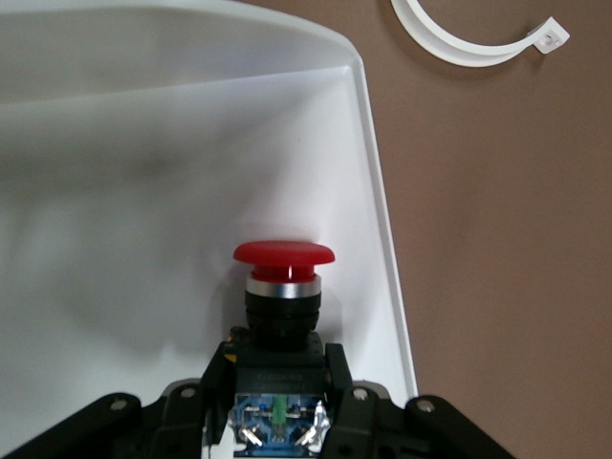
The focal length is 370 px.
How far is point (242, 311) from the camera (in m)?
0.162
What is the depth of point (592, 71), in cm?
34.1
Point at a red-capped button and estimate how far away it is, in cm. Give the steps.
Pixel: (281, 262)
Opposite edges: (241, 261), (332, 261)
Size in pixels = 332 − 241 = 91 px
Real size ≈ 3.5 cm
Depth = focal length × real size ÷ size in pixels = 370 × 3.5 ÷ 91 = 14.2 cm
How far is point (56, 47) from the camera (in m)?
0.112
